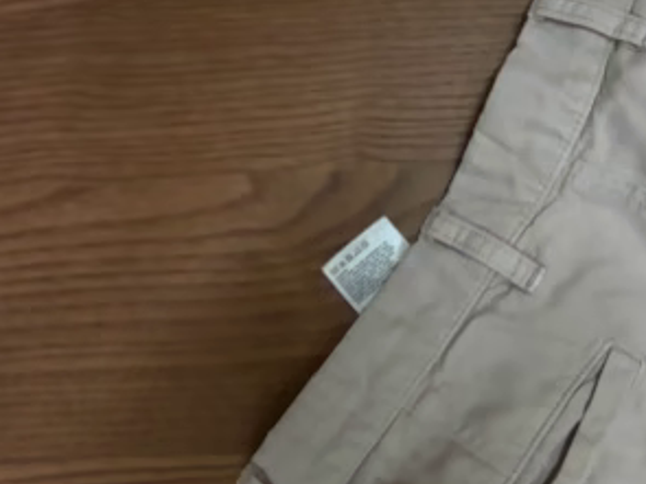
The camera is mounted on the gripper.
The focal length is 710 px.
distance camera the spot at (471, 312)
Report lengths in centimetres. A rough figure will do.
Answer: About 31 centimetres.
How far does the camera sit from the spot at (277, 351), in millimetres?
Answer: That's 321 millimetres.
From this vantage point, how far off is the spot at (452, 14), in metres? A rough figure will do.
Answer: It's 0.32 metres away.
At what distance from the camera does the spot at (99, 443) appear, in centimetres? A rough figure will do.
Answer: I'd estimate 33 centimetres.
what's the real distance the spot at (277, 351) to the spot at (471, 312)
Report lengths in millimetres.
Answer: Roughly 88 millimetres in a straight line.
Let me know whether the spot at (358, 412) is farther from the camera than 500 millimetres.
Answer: No
